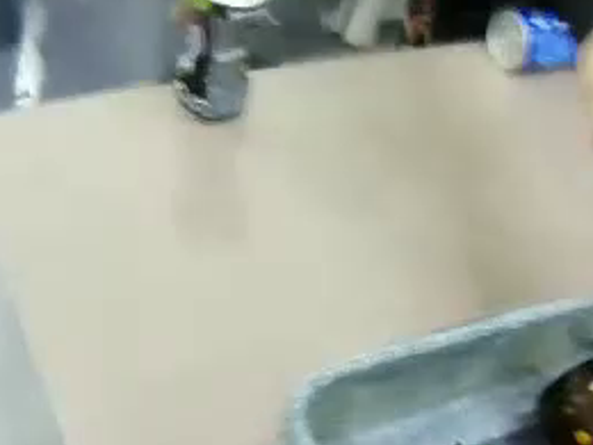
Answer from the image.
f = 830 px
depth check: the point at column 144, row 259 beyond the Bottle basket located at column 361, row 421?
yes
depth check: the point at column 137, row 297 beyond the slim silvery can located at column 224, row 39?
no
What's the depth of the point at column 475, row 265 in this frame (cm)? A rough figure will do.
56
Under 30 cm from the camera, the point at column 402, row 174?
no
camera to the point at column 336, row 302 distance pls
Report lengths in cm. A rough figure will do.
51
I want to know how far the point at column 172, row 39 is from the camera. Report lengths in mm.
2176
